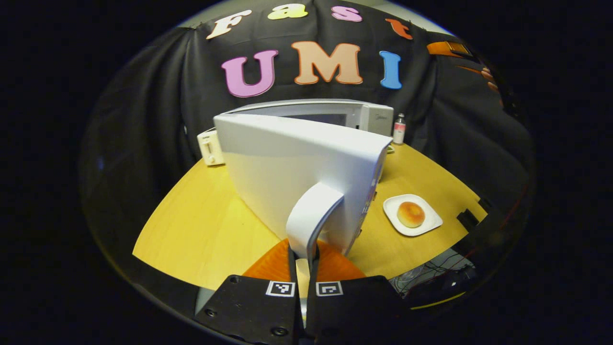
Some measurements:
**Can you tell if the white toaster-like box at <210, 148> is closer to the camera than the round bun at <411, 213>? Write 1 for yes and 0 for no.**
0

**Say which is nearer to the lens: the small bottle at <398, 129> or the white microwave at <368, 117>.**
The white microwave is closer to the camera.

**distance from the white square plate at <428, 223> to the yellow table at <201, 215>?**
The distance is about 607 mm.

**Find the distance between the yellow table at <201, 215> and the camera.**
Roughly 342 mm.

